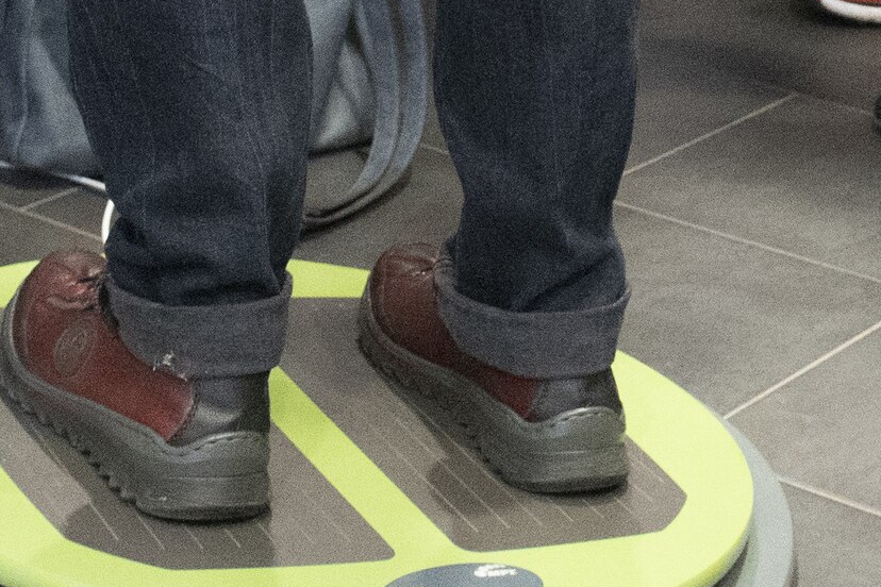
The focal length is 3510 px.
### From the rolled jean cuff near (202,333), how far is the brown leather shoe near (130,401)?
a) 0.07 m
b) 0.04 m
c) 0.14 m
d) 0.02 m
a)

